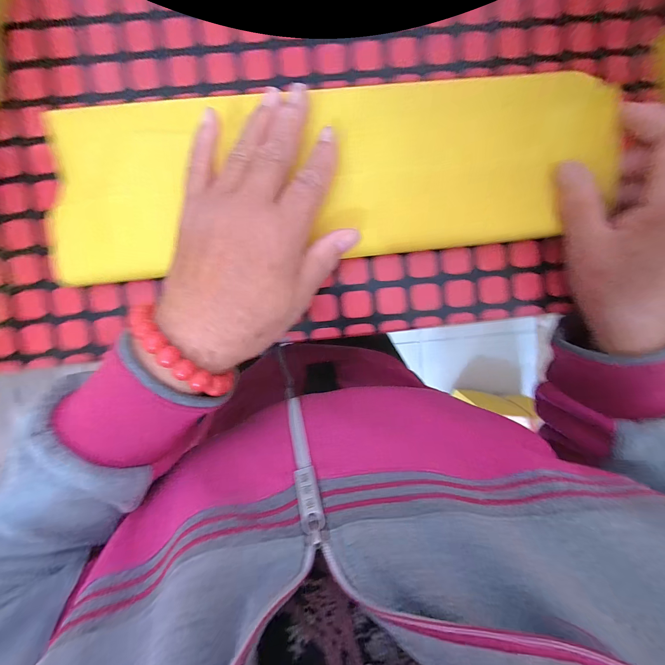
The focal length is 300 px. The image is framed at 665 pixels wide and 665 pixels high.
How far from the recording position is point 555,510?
0.157 metres

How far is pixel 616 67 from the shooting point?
218mm

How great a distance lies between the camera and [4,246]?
0.213 m

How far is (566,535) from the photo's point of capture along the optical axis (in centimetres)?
14.9

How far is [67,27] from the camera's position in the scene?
0.208 m

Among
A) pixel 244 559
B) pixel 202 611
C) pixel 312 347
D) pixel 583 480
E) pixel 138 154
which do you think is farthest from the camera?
pixel 312 347

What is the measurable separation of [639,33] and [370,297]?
0.876 ft

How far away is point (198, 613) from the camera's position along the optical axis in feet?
0.401

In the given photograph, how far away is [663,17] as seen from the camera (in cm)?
21.2

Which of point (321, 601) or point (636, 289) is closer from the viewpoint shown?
point (321, 601)

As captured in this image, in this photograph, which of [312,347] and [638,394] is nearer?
[638,394]

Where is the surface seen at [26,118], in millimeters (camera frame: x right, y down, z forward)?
(-216, -151, 208)

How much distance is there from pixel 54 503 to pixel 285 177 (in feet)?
0.719

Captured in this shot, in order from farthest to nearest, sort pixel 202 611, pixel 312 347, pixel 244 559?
pixel 312 347 > pixel 244 559 > pixel 202 611

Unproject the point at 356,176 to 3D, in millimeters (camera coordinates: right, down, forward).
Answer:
(15, -103, 195)

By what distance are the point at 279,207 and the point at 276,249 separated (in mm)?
23

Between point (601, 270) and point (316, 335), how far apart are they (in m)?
0.191

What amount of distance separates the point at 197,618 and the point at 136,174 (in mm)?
251

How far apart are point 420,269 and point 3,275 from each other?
0.302 m

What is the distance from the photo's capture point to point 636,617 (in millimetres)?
127

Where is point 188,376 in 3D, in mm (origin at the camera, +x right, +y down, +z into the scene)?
(-73, 23, 151)

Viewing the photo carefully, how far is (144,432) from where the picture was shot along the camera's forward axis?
0.583 feet

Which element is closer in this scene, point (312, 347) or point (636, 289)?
point (636, 289)
